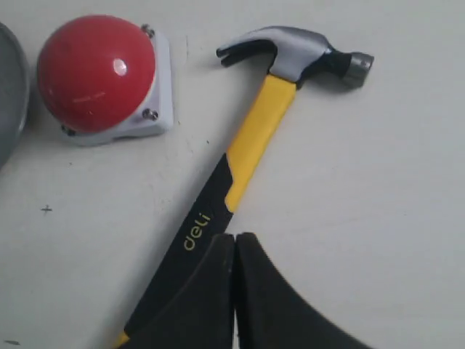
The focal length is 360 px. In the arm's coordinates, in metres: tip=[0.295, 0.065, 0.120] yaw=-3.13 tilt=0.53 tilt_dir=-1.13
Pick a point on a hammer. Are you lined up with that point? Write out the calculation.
Hammer: pixel (304, 54)
Spot straight below the gripper: (276, 231)
Error right in the image ≈ 0.020 m
Error up in the image ≈ 0.124 m
Image right, in the arm's axes = (cos(yaw), sin(yaw)) = (cos(-3.13), sin(-3.13)) = (-1.000, -0.012)
Image up, in the arm's axes = (-sin(yaw), cos(yaw)) = (0.012, -1.000)
Move = error right * image right + error up * image up = 0.020 * (-1.000, -0.012) + 0.124 * (0.012, -1.000) = (-0.019, -0.124) m
Goal = tip + move = (0.295, 0.065) + (-0.019, -0.124) = (0.276, -0.059) m
Length of the move = sqrt((-0.019)^2 + (-0.124)^2) = 0.125 m
Lined up (within 0.02 m)? 0.125 >= 0.02, so no
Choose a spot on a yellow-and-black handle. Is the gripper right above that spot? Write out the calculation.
Yellow-and-black handle: pixel (208, 217)
Spot straight below the gripper: (276, 231)
Error right in the image ≈ -0.044 m
Error up in the image ≈ 0.010 m
Image right, in the arm's axes = (cos(yaw), sin(yaw)) = (cos(-3.13), sin(-3.13)) = (-1.000, -0.012)
Image up, in the arm's axes = (-sin(yaw), cos(yaw)) = (0.012, -1.000)
Move = error right * image right + error up * image up = -0.044 * (-1.000, -0.012) + 0.010 * (0.012, -1.000) = (0.044, -0.009) m
Goal = tip + move = (0.295, 0.065) + (0.044, -0.009) = (0.339, 0.056) m
Length of the move = sqrt(0.044^2 + (-0.009)^2) = 0.045 m
Lined up (within 0.02 m)? 0.045 >= 0.02, so no
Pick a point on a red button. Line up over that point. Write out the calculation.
Red button: pixel (96, 65)
Spot straight below the gripper: (276, 231)
Error right in the image ≈ -0.113 m
Error up in the image ≈ 0.108 m
Image right, in the arm's axes = (cos(yaw), sin(yaw)) = (cos(-3.13), sin(-3.13)) = (-1.000, -0.012)
Image up, in the arm's axes = (-sin(yaw), cos(yaw)) = (0.012, -1.000)
Move = error right * image right + error up * image up = -0.113 * (-1.000, -0.012) + 0.108 * (0.012, -1.000) = (0.114, -0.107) m
Goal = tip + move = (0.295, 0.065) + (0.114, -0.107) = (0.409, -0.042) m
Length of the move = sqrt(0.114^2 + (-0.107)^2) = 0.156 m
Lined up already (within 0.02 m)? 0.156 >= 0.02, so no
